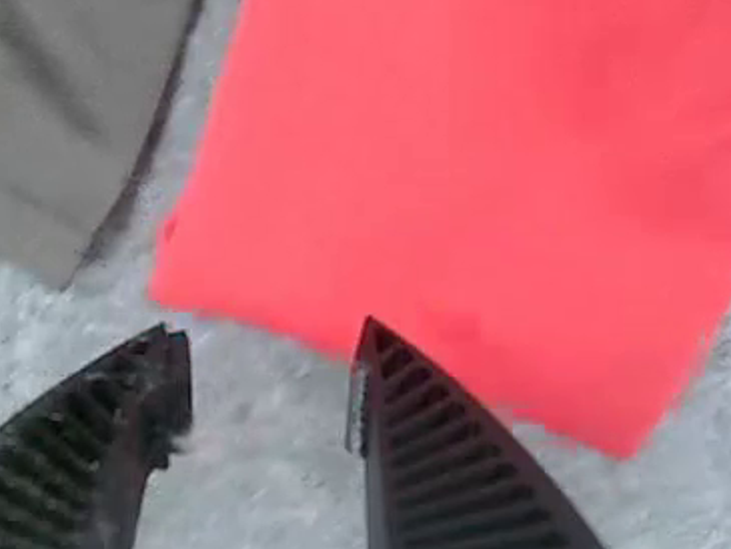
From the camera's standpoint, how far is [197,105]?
23.1cm

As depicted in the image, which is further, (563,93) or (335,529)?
(335,529)

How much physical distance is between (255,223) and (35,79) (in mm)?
66

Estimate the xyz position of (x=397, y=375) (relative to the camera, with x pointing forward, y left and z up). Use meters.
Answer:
(0.126, -0.004, -0.014)

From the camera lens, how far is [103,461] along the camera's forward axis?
0.346 feet

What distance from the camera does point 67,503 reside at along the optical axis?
0.319 ft

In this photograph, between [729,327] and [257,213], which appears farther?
[729,327]

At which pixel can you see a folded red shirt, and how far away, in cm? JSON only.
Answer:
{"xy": [535, 71], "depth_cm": 22.6}

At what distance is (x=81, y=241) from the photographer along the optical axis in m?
0.236

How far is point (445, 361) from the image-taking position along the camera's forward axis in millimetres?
252

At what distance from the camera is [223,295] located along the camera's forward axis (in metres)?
0.235

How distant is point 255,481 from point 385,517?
0.186 metres

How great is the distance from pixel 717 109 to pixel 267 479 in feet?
0.524

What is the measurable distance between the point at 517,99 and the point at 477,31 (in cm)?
2.0

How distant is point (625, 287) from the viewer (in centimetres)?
24.5

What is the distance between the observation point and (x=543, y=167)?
0.234 metres

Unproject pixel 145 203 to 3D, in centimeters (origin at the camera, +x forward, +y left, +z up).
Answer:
(23.7, 5.8, 1.9)
